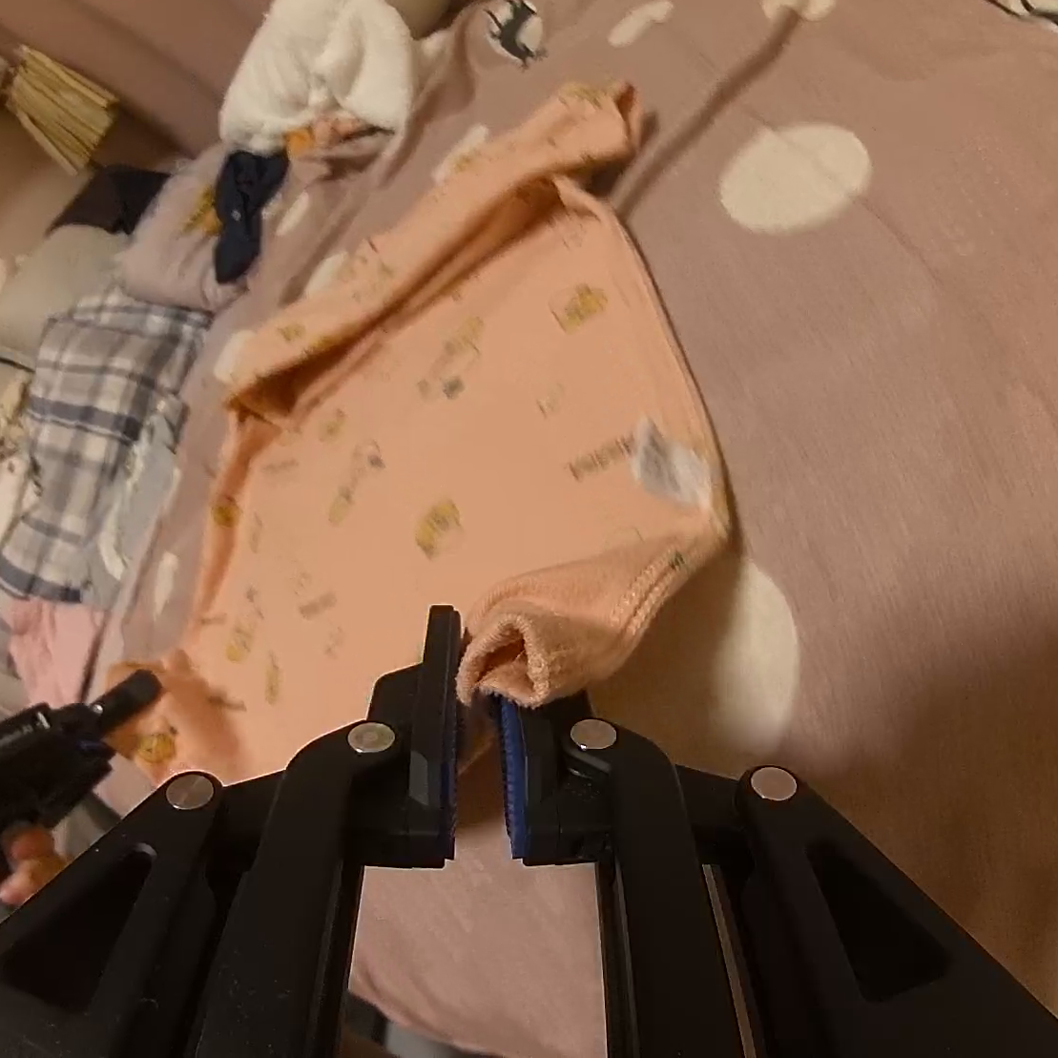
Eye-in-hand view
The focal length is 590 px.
Input: If a depth image from this camera shows near things brighter, would the small white tag at (664, 466) appear darker than the white plush toy?
Output: No.
Input: Spin the picture a full turn in its own plane. Which side of the small white tag at (664, 466) is the white plush toy on then, right or left?
Output: Left.
Input: If you reflected this image in a mirror held along its side edge, would the reflection show the small white tag at (664, 466) to the left or right of the white plush toy?
Output: Left.
